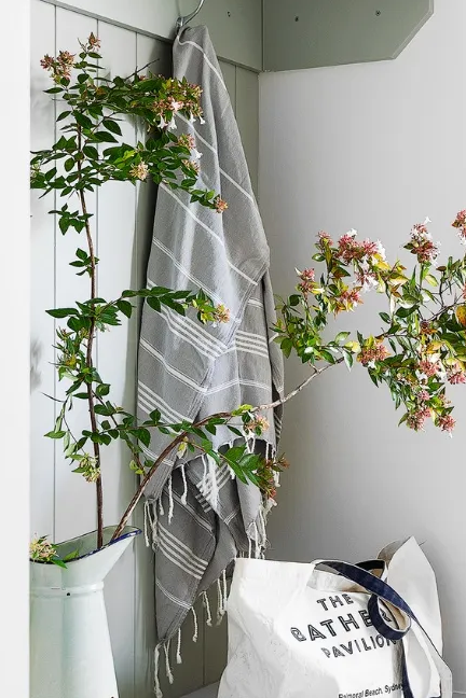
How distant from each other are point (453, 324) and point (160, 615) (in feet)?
2.09

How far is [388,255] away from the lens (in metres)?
2.02

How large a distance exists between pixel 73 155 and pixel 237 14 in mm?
580

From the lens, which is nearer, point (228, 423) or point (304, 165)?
point (228, 423)

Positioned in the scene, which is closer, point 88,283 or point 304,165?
point 88,283

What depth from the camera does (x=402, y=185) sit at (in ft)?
6.62

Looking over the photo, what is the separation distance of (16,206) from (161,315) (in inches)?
42.5

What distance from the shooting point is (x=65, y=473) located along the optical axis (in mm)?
1742

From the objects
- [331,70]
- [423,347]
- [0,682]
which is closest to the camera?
[0,682]

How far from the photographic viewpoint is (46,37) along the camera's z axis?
5.53 feet

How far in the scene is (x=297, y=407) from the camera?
2.14 m

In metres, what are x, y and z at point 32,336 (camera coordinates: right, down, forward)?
(-0.26, -0.02, 1.67)

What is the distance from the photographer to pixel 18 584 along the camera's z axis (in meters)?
0.77

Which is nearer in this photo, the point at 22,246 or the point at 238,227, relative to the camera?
the point at 22,246

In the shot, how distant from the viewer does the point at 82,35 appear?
175cm

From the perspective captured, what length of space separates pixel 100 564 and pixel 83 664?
0.11m

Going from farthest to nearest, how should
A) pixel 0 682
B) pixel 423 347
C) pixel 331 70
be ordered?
1. pixel 331 70
2. pixel 423 347
3. pixel 0 682

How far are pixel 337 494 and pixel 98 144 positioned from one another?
28.4 inches

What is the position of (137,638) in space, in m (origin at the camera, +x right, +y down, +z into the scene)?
(-0.14, 0.44, 1.91)

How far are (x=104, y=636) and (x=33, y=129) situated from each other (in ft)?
2.16

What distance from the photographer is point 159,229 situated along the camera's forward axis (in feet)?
6.08

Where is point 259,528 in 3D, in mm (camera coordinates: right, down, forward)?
(42, 276, 1909)

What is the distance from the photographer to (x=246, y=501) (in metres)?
1.88
